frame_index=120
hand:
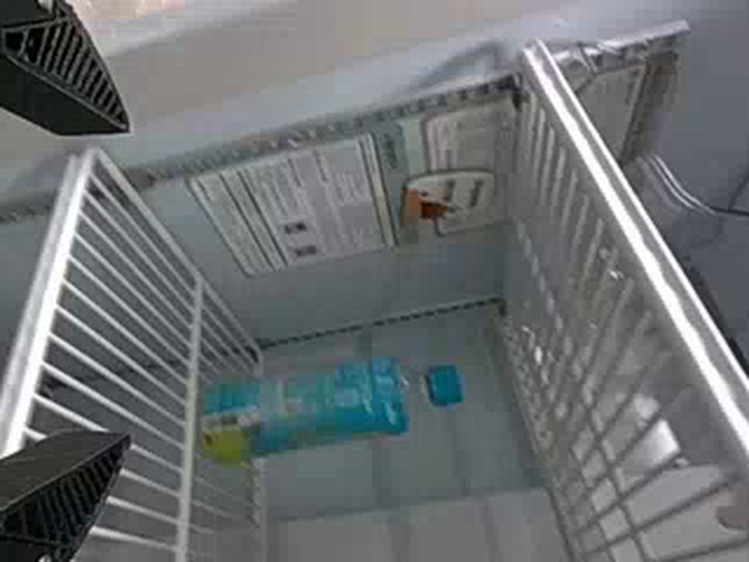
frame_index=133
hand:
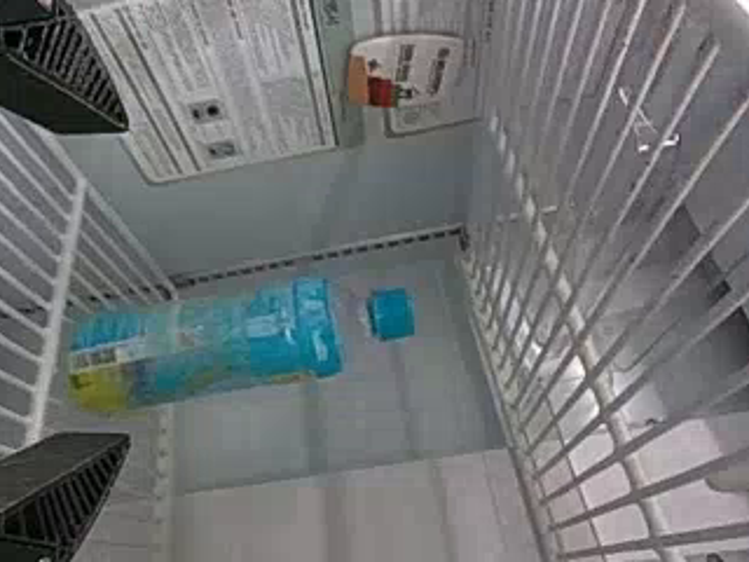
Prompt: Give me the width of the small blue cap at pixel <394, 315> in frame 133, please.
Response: The real width of the small blue cap at pixel <394, 315> in frame 133 is roughly 25 mm.

